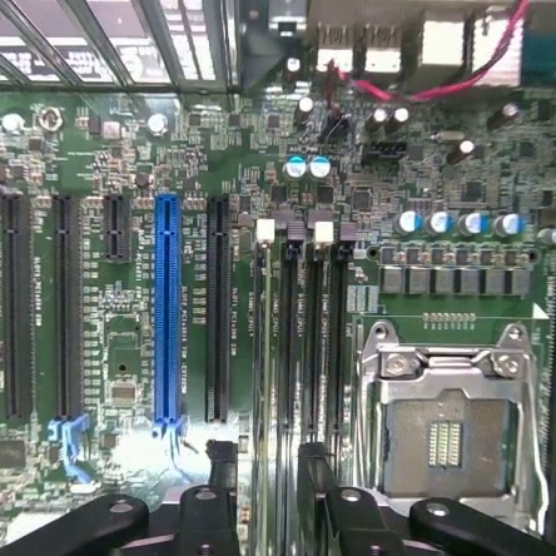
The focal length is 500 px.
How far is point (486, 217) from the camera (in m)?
0.203
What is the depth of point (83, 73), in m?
0.183
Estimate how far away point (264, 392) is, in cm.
20.7
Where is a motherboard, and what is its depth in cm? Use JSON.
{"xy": [353, 312], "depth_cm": 20.5}
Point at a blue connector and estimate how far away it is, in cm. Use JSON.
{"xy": [167, 205], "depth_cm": 19.5}
